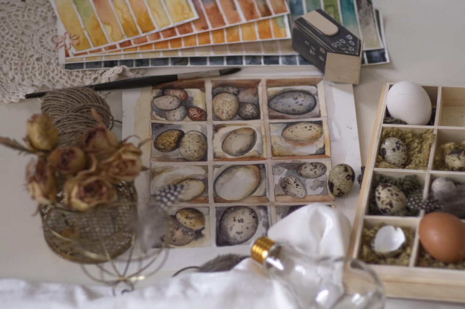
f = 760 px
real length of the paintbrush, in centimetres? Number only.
24.7
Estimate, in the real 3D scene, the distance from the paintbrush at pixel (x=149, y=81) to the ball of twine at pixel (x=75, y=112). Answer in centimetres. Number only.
13.1
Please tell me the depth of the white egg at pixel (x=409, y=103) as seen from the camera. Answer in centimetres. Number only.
77.5
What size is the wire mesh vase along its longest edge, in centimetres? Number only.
8.9
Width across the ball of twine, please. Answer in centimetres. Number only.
7.1
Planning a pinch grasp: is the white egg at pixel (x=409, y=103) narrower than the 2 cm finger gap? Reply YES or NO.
NO
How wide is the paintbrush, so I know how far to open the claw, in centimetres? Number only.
0.9
